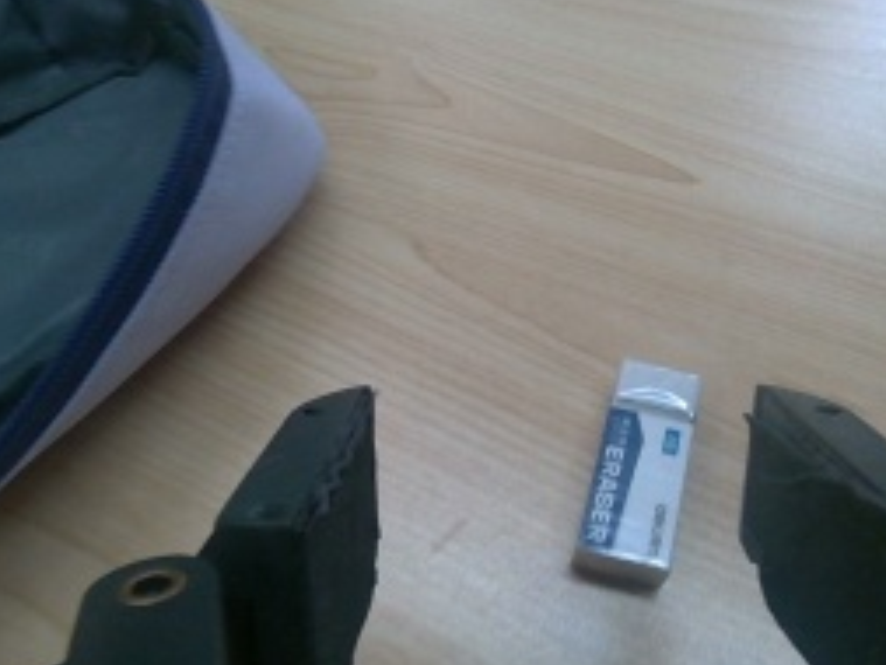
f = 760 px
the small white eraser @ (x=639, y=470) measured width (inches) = 0.7
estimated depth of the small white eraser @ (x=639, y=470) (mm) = 147
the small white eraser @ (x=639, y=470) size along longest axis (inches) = 1.8
